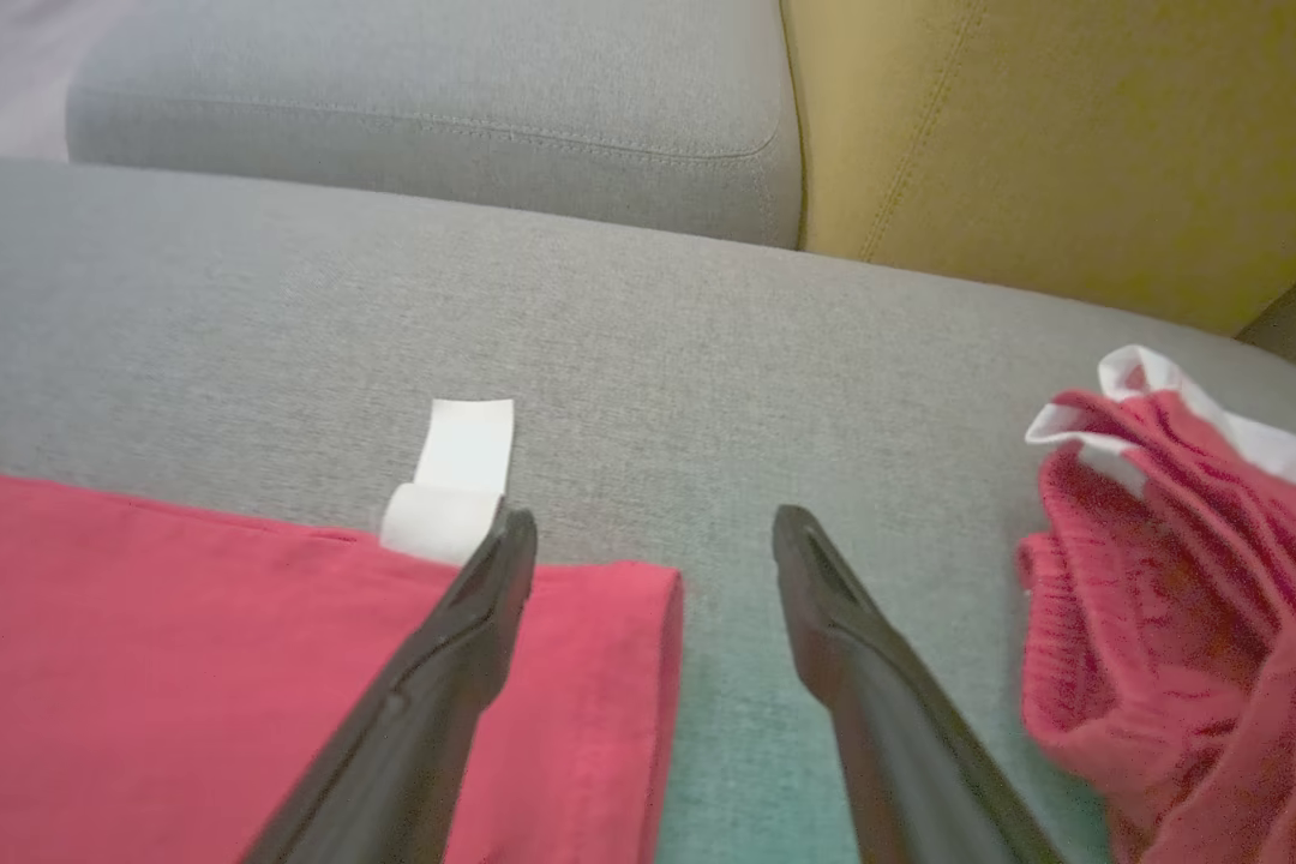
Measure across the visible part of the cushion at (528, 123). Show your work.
Actual size ≈ 53.8 cm
Edge pixels: (67, 123), (796, 123)
Apparent size = 796 - 67 = 729 px
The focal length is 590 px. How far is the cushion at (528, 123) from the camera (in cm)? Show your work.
Depth = focal length · actual size / apparent size = 590 · 53.8 / 729 = 43.5 cm
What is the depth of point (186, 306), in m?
0.207
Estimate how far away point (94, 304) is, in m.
0.205
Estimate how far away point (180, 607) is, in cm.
14.1
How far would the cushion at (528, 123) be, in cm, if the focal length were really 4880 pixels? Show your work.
Depth = focal length · actual size / apparent size = 4880 · 53.8 / 729 = 360.1 cm
